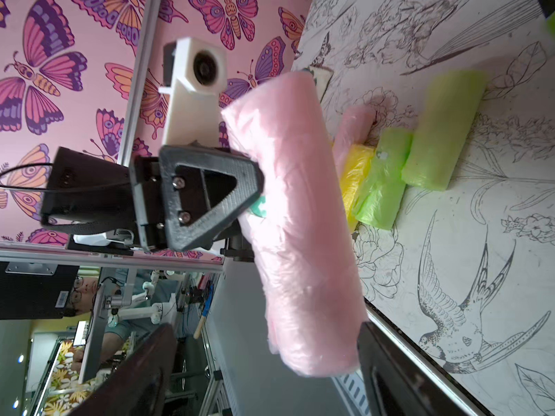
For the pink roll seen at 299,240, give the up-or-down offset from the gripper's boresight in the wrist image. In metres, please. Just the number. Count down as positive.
-0.022
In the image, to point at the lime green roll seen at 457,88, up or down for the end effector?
up
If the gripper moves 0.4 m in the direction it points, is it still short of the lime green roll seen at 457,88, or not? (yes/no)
No
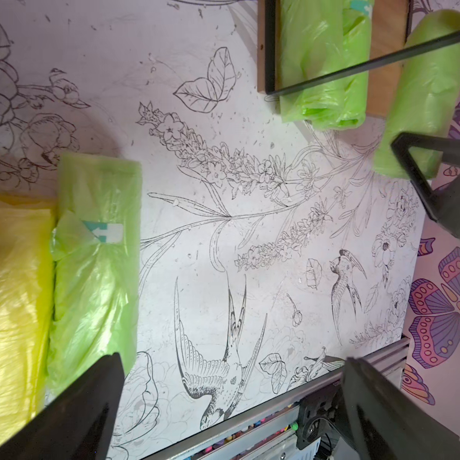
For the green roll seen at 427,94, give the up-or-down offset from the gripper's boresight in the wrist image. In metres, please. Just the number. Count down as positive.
-0.082
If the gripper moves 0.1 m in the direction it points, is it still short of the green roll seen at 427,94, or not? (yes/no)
Yes
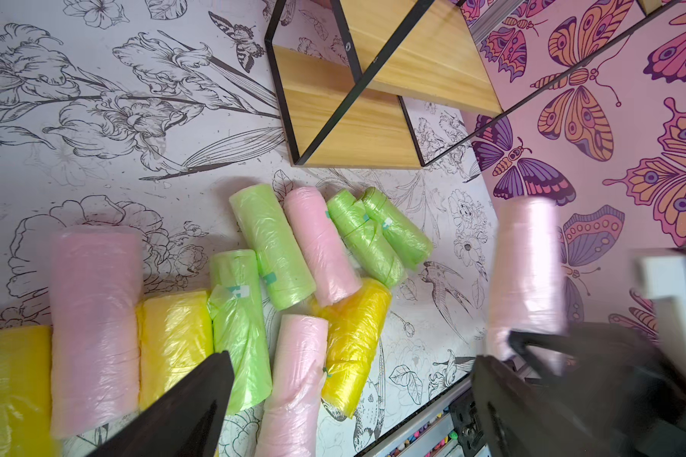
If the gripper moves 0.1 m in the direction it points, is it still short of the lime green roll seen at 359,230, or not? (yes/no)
Yes
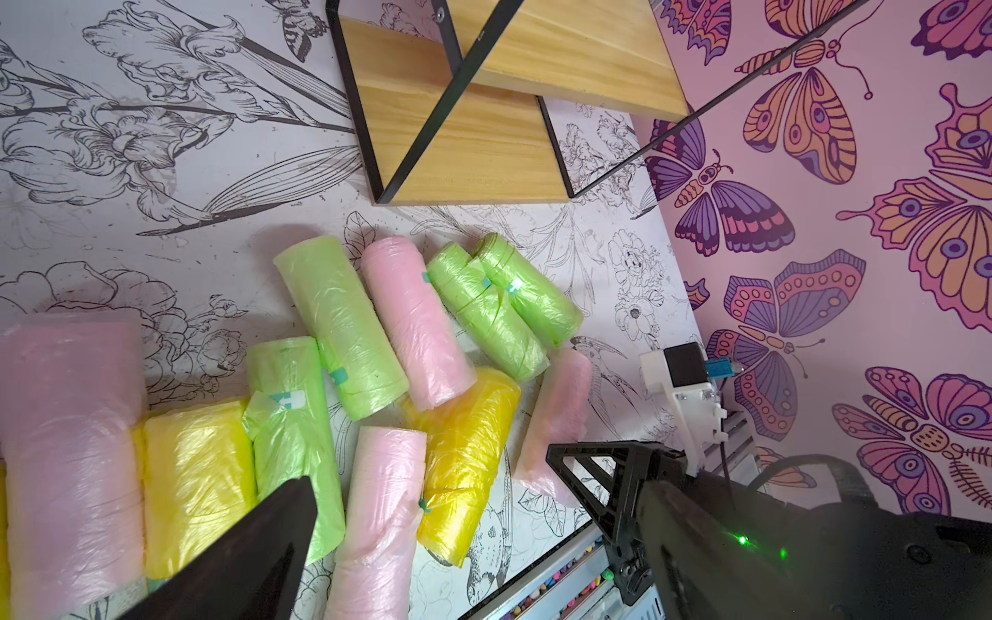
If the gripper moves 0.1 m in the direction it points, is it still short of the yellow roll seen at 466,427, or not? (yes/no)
Yes
